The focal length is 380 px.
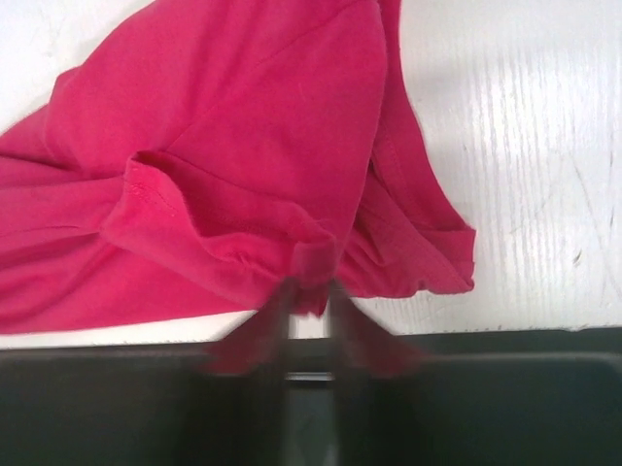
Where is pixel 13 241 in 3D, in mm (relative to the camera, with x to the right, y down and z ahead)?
(-233, 2, 293)

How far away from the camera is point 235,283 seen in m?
0.228

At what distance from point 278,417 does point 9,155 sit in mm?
316

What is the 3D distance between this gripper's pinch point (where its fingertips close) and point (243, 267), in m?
0.082

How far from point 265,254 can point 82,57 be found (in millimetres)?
188

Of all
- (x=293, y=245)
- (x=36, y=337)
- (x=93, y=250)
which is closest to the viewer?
(x=293, y=245)

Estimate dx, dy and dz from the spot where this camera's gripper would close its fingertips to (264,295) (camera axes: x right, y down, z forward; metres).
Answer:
(-0.027, 0.017, 0.077)

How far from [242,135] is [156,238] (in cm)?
8.5

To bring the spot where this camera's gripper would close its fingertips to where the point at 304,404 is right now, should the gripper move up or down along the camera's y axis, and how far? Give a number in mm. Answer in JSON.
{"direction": "down", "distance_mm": 103}

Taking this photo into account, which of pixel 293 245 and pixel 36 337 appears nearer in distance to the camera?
pixel 293 245

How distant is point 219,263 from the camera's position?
22.6 centimetres

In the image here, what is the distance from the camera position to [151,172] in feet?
0.720

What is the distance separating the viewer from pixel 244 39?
0.196m

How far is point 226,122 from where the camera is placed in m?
0.212

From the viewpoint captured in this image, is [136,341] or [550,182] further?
[136,341]

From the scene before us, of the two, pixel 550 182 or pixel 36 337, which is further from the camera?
pixel 36 337

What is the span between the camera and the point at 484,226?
207mm

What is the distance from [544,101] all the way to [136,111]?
223 mm

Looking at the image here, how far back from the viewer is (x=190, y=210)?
0.219 meters

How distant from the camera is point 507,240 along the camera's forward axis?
0.206m

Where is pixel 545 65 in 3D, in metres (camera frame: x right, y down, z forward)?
(0.111, -0.082, 0.179)

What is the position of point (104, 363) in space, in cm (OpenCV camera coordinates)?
(-1.9, 1.1, 3.3)

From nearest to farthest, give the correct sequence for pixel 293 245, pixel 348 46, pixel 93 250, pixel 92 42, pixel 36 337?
pixel 348 46
pixel 293 245
pixel 92 42
pixel 93 250
pixel 36 337

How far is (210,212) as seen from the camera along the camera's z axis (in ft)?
0.722

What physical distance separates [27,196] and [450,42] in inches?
11.45

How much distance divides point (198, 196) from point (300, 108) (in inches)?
3.06

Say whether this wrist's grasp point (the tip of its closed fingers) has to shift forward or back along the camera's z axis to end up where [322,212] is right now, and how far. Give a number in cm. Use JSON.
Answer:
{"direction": "forward", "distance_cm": 5.3}
